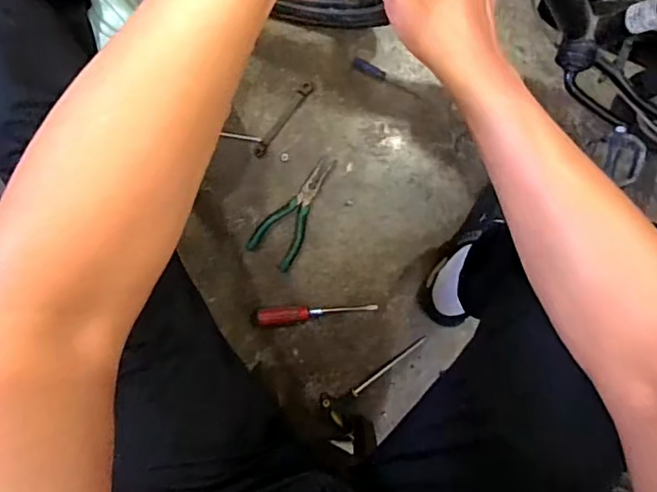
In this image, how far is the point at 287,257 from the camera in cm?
86.4

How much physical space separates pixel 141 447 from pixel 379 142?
23.09 inches

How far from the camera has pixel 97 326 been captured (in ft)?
0.864

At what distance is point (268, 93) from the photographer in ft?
2.907

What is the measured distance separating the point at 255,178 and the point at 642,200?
685 millimetres

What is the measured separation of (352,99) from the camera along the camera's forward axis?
87.4 centimetres

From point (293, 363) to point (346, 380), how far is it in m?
0.097

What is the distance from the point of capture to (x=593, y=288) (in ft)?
1.113

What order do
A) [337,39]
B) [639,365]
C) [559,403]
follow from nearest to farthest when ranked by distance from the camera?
[639,365], [559,403], [337,39]

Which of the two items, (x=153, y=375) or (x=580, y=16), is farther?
(x=580, y=16)

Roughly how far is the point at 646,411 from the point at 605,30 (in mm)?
528

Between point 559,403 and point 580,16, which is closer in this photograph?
point 559,403

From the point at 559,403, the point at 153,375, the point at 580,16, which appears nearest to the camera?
the point at 559,403

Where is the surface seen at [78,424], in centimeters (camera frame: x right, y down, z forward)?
(-11.0, 7.8, 23.7)

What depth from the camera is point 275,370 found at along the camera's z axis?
0.877 metres

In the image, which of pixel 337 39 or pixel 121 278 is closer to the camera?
pixel 121 278

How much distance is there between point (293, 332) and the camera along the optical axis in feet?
2.884

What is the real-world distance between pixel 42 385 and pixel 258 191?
658 millimetres

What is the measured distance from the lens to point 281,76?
88.3 cm

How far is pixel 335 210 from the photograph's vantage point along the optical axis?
886 millimetres

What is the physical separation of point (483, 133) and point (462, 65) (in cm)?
4.7

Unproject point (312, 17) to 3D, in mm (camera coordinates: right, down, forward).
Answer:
(-25, -344, 810)

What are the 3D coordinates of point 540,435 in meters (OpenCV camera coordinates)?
(0.170, 0.152, 0.433)
